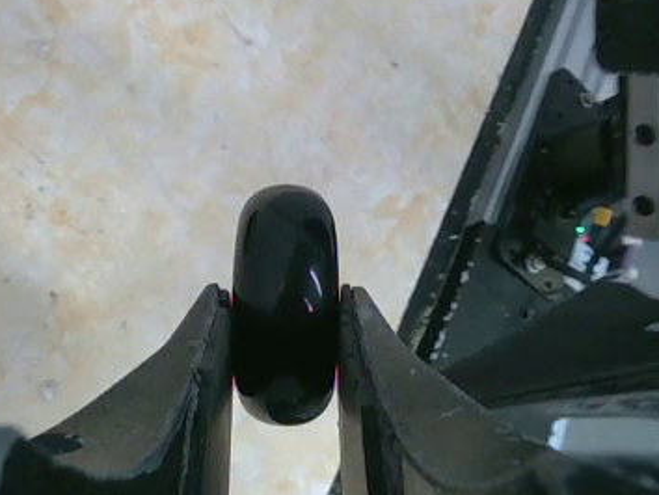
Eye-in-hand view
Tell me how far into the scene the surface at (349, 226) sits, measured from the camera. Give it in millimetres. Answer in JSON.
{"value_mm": 456}
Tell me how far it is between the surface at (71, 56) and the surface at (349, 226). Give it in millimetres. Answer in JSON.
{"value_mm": 191}
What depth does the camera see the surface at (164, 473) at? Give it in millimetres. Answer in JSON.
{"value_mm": 66}
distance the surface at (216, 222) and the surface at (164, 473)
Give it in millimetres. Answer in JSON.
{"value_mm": 340}
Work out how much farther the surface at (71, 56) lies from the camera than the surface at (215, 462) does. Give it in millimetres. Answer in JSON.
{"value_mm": 265}
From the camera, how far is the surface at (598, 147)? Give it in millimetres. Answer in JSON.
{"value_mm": 520}
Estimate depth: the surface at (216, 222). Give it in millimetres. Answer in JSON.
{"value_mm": 401}
